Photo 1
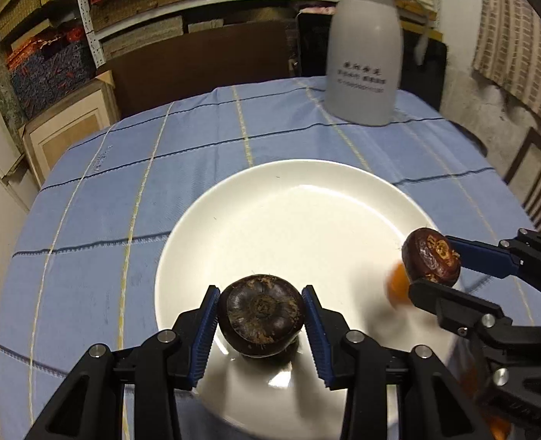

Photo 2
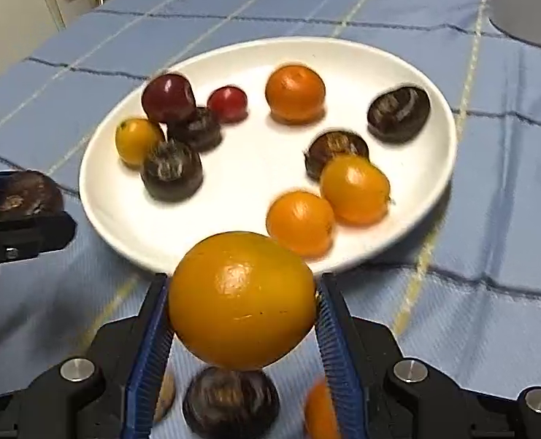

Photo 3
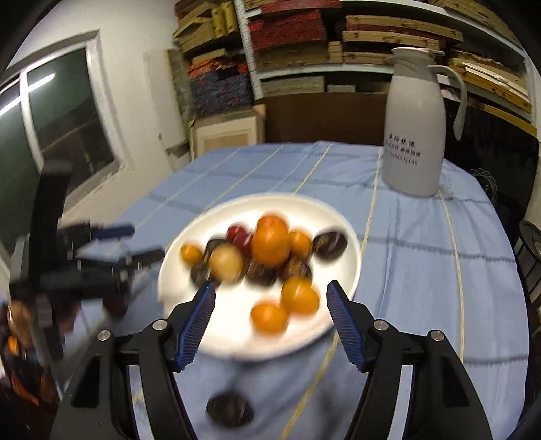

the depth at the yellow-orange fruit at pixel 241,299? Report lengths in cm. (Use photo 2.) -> Close to 10.3 centimetres.
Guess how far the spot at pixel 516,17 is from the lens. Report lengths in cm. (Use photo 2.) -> Looks like 38.8 centimetres.
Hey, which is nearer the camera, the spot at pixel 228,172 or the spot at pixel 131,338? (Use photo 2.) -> The nearer one is the spot at pixel 131,338.
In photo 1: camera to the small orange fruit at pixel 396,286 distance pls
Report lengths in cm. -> It's about 16.4 centimetres away.
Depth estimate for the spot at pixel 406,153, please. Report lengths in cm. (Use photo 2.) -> Depth: 29.1 centimetres.
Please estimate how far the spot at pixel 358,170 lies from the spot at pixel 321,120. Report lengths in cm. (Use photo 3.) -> They're about 77.4 centimetres apart.
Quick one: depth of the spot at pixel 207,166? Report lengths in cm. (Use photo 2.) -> It's about 31.9 centimetres away.
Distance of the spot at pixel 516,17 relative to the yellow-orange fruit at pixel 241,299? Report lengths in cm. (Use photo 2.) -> Just about 45.3 centimetres.
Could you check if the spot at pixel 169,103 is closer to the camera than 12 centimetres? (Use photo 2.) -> no
